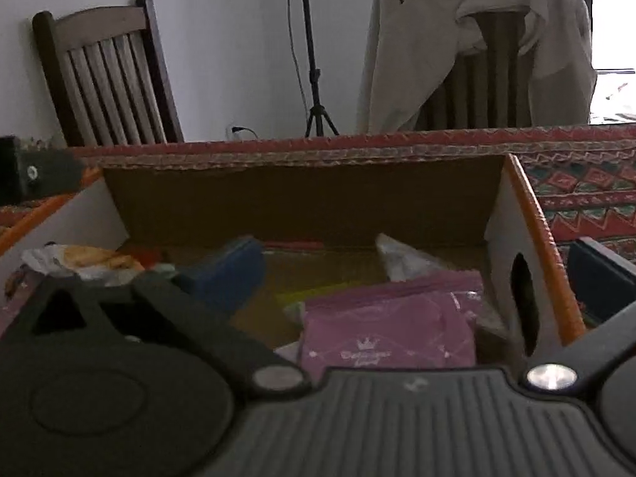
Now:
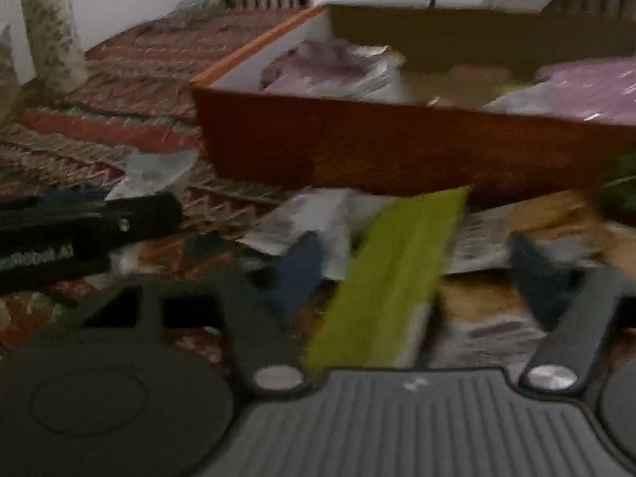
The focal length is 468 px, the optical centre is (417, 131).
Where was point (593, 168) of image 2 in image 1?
out of view
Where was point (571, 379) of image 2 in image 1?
on the gripper
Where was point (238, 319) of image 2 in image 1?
on the gripper
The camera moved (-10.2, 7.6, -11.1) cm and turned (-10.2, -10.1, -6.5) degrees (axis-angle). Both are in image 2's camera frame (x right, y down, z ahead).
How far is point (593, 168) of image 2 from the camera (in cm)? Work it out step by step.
Match in image 1: out of view, so can't triangulate
Depth ≈ 23.6 cm
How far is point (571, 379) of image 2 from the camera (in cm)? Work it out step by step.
Match in image 1: it moves with the camera, so can't triangulate
Depth ≈ 5.5 cm
